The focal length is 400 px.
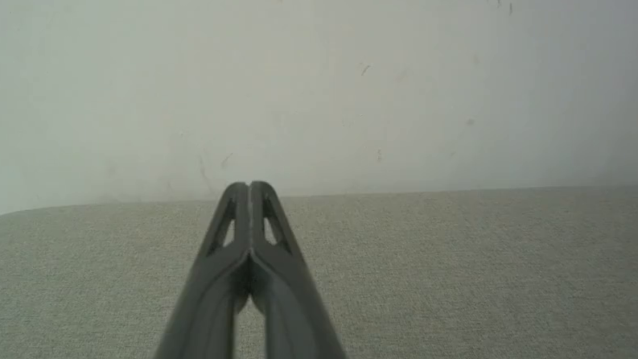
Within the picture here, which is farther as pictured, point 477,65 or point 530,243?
point 477,65

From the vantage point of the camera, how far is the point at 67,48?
471 mm

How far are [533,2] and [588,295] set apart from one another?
0.361 metres

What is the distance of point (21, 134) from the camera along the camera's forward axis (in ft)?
1.711

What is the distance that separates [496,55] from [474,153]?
142mm

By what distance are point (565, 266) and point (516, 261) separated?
0.035 metres

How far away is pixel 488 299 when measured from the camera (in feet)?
1.028

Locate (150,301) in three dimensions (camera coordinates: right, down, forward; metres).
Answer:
(-0.133, 0.097, 0.308)

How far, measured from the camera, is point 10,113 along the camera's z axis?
1.652 feet

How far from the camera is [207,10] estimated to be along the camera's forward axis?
1.540ft

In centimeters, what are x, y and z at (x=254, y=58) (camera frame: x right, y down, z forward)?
(-8.5, -16.0, 50.6)

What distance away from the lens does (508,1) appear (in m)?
0.496

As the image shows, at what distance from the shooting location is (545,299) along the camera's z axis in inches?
12.31

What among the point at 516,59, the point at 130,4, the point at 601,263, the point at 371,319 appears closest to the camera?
the point at 371,319

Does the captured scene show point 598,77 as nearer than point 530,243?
No

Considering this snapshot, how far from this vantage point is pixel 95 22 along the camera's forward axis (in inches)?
18.13

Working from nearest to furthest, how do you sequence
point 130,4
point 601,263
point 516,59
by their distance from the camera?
1. point 601,263
2. point 130,4
3. point 516,59

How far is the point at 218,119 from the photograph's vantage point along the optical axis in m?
0.543

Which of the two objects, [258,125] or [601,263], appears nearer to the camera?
[601,263]

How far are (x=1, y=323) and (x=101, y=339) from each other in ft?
0.323

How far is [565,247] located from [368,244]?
0.162 m

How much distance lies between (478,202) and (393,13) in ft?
0.809

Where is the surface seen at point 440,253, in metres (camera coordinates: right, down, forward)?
(0.102, 0.063, 0.364)
